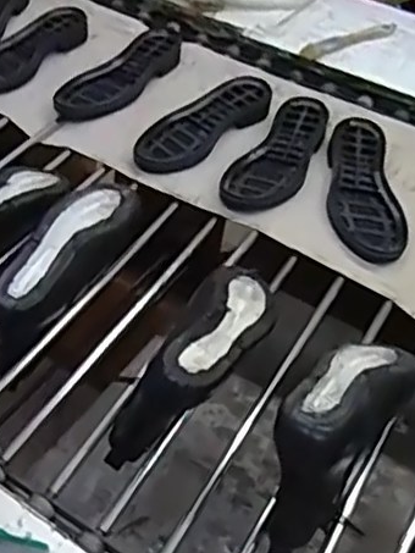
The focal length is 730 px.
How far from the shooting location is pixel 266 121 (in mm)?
1049

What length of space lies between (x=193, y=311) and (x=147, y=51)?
1.801ft

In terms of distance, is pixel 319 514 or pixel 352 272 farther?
pixel 352 272

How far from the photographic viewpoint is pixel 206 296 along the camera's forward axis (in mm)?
756

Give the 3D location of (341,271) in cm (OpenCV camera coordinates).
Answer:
(15.6, -0.4, 89.8)

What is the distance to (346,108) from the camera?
42.19 inches

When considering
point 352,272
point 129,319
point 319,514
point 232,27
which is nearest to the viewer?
point 319,514

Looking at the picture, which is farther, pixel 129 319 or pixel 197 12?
pixel 197 12

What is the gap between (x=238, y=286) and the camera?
2.567ft

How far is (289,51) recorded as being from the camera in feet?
3.893

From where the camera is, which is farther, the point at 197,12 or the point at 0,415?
the point at 197,12

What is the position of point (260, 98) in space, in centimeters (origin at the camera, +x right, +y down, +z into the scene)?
(7.2, -25.3, 107.8)

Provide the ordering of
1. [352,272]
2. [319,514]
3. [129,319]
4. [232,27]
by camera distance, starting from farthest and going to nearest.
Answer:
[232,27] > [352,272] > [129,319] > [319,514]

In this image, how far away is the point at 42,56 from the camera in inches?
43.88

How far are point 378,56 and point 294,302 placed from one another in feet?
1.713

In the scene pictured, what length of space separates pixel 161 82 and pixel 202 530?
661 mm

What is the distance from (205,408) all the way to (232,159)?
33.4cm

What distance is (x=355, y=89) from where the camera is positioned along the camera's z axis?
1161 mm

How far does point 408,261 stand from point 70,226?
0.412m

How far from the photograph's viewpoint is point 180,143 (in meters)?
1.014

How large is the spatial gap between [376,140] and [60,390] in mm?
568

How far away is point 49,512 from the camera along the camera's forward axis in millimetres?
630

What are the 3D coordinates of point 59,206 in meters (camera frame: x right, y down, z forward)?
(-0.168, -0.078, 0.816)
